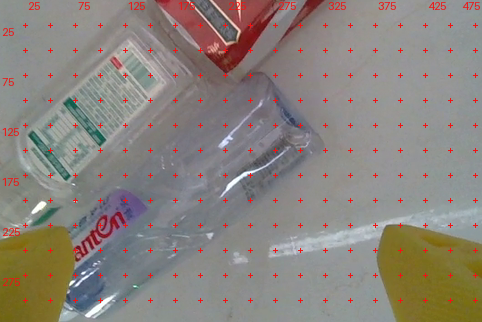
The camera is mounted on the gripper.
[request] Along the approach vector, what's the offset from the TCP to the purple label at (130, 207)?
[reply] Roughly 7 centimetres.
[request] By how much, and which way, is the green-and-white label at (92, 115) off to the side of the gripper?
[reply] 6 centimetres to the left.
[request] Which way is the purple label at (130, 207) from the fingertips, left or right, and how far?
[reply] 5 centimetres to the left.
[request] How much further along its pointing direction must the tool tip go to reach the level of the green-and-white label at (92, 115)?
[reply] Roughly 8 centimetres.
